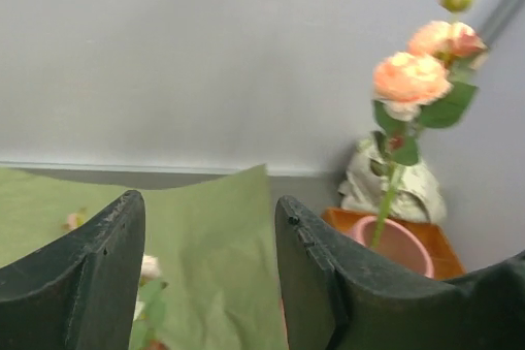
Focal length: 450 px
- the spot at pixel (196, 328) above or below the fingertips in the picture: Below
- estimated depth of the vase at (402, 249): 48cm
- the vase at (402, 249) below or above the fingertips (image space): Below
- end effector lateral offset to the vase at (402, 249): Right 21cm
